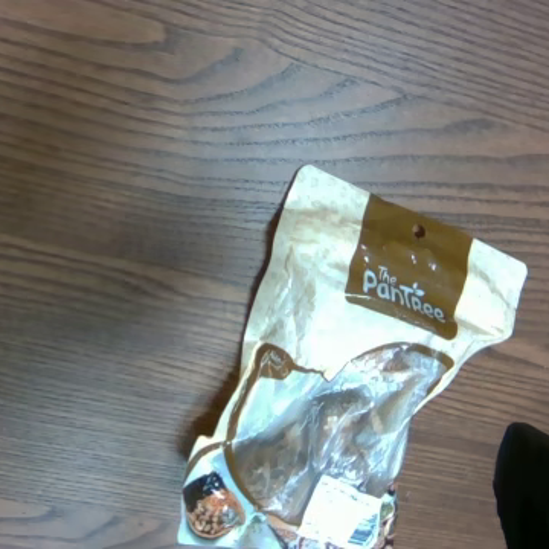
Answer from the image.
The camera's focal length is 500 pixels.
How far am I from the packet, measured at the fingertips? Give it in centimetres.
19.7 cm
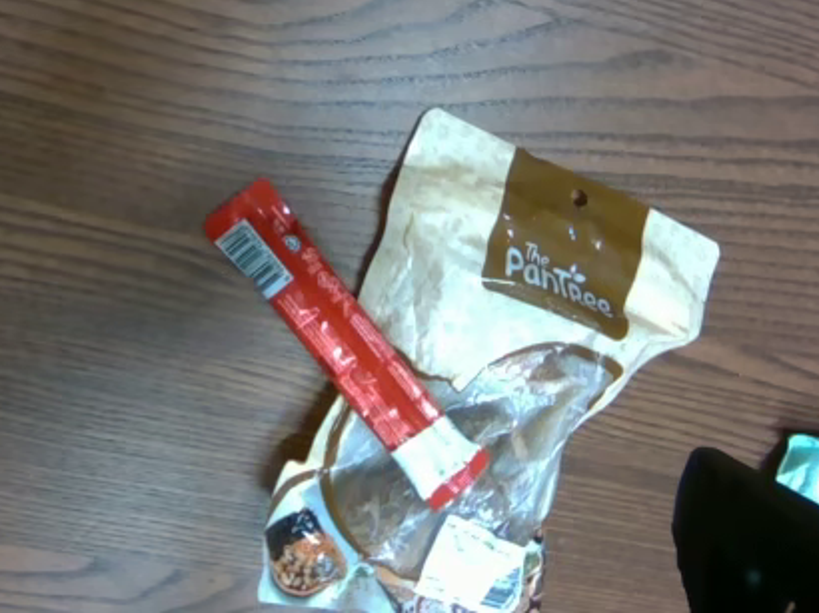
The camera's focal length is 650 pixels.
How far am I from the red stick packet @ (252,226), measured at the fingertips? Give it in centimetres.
18.3 cm
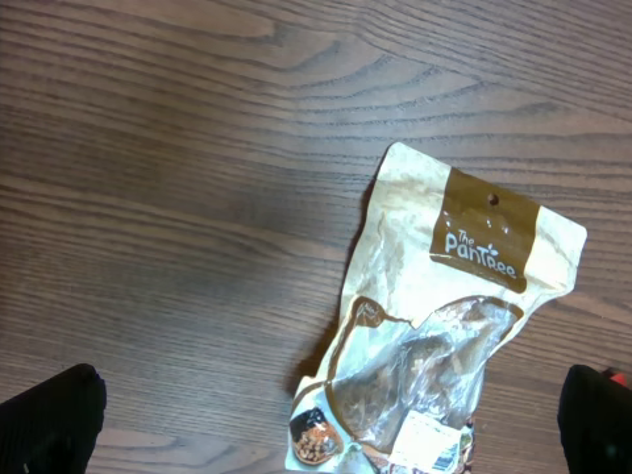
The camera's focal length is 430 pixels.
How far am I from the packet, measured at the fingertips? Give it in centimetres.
19.6 cm
